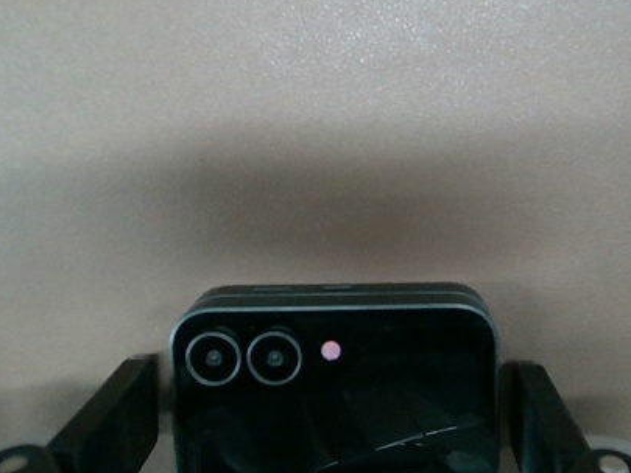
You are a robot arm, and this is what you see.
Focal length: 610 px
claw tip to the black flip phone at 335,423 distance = 0.033 m
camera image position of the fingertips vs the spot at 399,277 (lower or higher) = lower
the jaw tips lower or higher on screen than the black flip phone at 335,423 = higher
